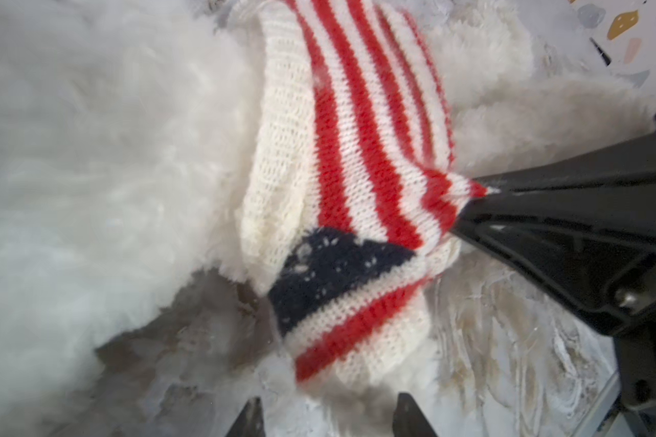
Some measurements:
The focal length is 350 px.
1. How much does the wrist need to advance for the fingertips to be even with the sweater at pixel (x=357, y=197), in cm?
3.8 cm
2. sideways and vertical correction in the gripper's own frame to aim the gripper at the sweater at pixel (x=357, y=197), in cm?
1.0 cm to the right, 4.6 cm up
